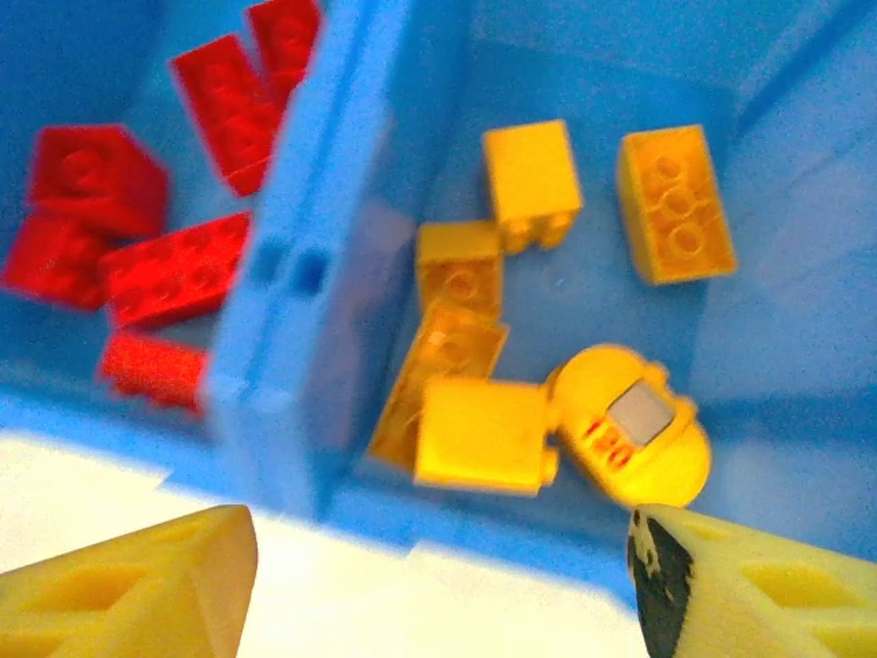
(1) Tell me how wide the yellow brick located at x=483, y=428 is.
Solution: About 40mm across.
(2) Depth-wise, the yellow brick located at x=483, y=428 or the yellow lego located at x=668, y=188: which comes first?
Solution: the yellow brick
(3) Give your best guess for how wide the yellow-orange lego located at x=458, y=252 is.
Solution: About 34mm across.
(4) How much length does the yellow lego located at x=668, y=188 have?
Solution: 64mm.
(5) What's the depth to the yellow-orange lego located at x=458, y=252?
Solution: Its depth is about 214mm.
